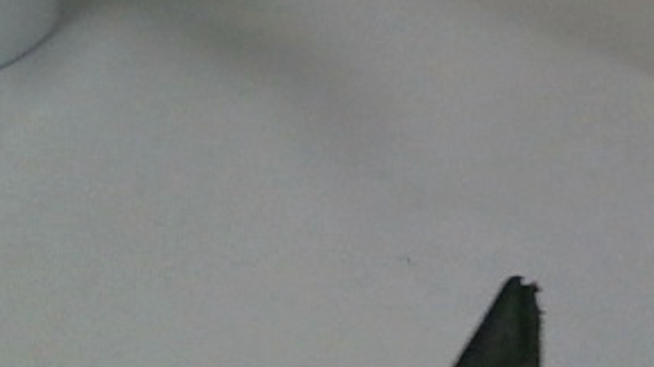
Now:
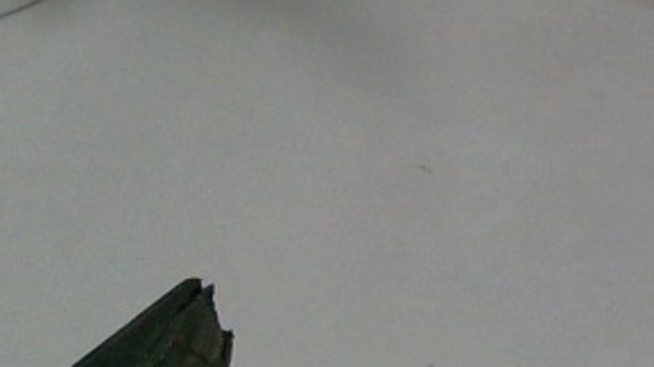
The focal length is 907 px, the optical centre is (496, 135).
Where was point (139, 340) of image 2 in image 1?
on the gripper
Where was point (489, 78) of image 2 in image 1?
[478, 152]
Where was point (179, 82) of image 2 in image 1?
[162, 154]
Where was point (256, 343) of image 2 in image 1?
out of view
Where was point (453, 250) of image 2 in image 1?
[437, 355]
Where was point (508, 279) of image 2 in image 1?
out of view
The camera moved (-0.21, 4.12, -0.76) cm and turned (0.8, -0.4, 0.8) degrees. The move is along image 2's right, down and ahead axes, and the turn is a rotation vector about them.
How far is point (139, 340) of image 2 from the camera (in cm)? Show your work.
Same point in image 1: it moves with the camera, so can't triangulate
Depth by eye ~ 8.4 cm
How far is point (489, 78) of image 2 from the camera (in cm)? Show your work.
Same point in image 1: (478, 152)
Lens distortion: small
Without the rotation = (478, 152) rotated by (-0.8, 0.4, -0.8) degrees = (485, 165)
Parallax in y = 165 - 78 = 87 px
Pixels from centre = 165 - 135 = 30 px
Depth = (focal length * move down - pixels from centre * move ahead) / parallax = (907 * 4.12 - 30 * (-0.76)) / 87 = (3736.84 - (-22.8)) / 87 = 3759.64 / 87 = 43.2 cm
